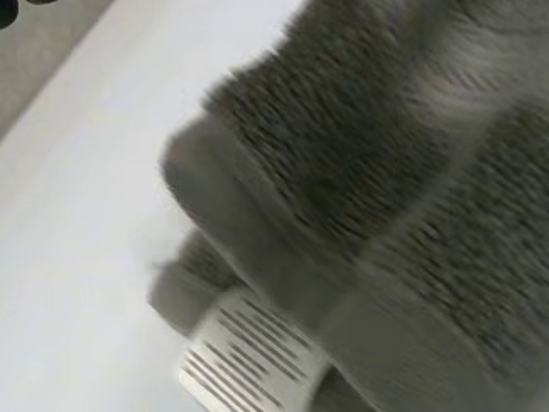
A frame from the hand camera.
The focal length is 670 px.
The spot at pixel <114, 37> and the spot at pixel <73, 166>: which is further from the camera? My answer is the spot at pixel <114, 37>.
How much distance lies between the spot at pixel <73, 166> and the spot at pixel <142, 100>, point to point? That's roughly 2.6 inches.
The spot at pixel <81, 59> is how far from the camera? 23.0 inches.
